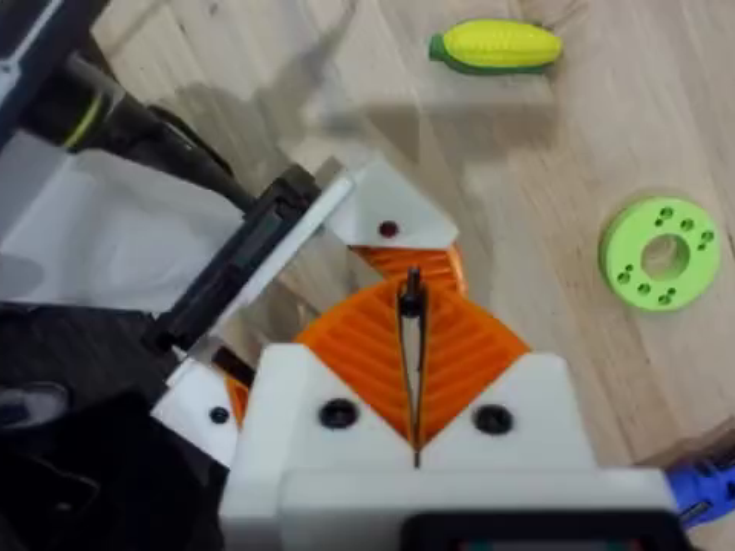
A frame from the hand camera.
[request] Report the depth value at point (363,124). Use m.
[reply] 0.419
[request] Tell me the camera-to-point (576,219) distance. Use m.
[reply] 0.429
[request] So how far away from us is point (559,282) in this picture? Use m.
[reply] 0.443
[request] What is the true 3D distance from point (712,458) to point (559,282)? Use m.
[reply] 0.203
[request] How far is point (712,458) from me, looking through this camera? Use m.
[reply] 0.458
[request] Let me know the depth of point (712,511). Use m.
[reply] 0.445
